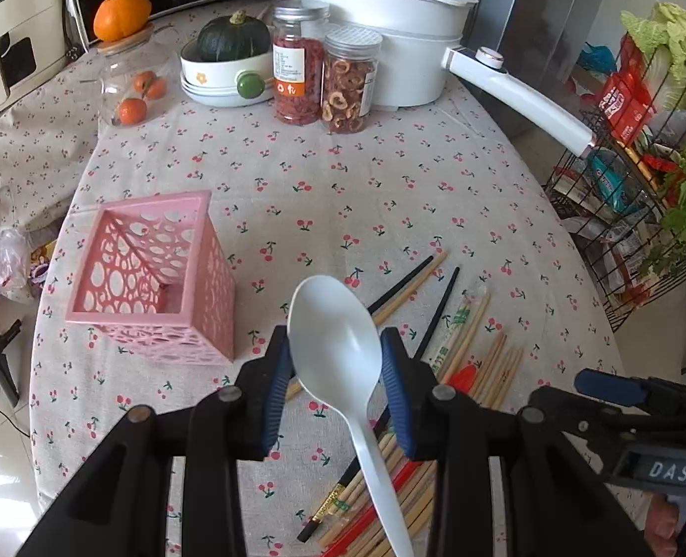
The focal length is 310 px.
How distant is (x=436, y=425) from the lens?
7.3 centimetres

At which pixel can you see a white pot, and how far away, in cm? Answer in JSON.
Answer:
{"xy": [389, 31], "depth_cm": 24.2}

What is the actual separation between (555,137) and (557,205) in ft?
0.704

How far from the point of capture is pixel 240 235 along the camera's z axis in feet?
0.818

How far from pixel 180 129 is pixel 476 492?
1.346ft

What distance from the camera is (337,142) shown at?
1.032 ft

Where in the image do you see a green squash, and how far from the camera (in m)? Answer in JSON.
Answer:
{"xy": [233, 38], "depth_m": 0.264}

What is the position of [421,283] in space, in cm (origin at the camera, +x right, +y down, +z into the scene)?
(6.4, 0.5, 24.6)

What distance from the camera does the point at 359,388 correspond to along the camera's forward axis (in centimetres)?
12.3

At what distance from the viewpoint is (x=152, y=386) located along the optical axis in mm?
184

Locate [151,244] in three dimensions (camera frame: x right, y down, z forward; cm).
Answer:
(-12.5, -2.0, 17.1)

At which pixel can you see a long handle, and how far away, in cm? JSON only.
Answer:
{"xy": [523, 95], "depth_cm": 25.8}

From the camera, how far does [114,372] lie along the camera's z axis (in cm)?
18.1

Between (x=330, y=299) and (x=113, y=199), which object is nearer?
(x=330, y=299)

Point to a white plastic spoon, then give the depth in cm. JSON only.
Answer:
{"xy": [344, 344], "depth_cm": 13.7}

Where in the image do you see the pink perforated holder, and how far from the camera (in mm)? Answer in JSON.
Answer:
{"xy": [150, 277], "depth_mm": 194}

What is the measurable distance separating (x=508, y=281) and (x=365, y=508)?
0.222 m

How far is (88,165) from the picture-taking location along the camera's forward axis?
265mm

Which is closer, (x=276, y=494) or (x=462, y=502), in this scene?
(x=462, y=502)

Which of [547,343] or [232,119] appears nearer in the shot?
[547,343]

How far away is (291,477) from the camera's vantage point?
16.9cm

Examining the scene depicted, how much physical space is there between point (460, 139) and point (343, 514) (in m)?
0.413
